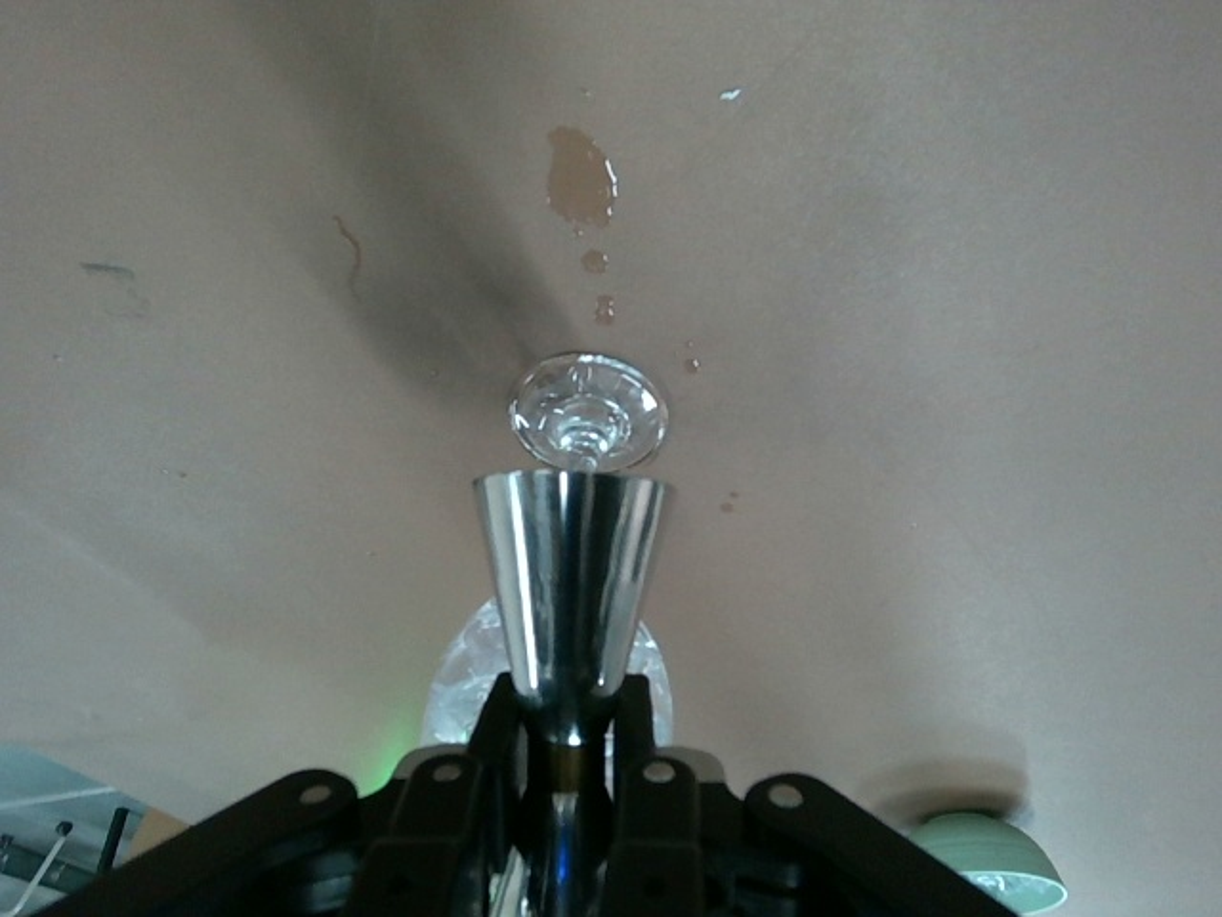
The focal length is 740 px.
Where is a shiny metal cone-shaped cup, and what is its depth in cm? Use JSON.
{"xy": [569, 533], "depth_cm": 12.9}
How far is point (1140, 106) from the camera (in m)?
0.224
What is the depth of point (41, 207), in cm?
27.2
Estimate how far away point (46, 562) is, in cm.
43.9
